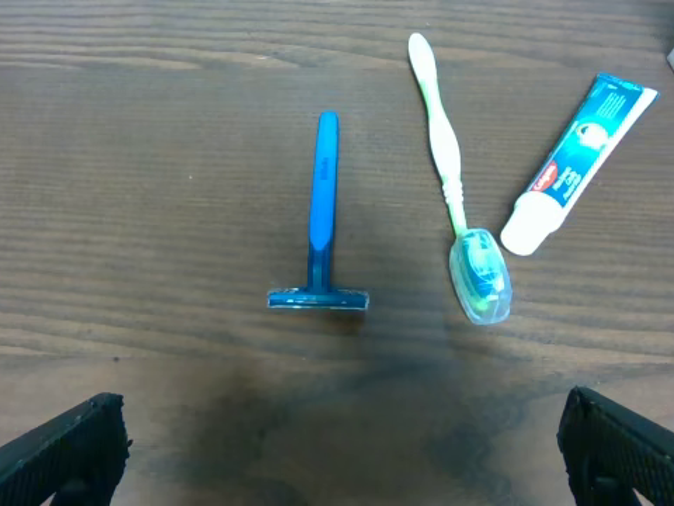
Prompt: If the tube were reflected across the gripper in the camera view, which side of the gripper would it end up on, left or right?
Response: Left

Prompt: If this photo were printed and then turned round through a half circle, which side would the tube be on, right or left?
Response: Left

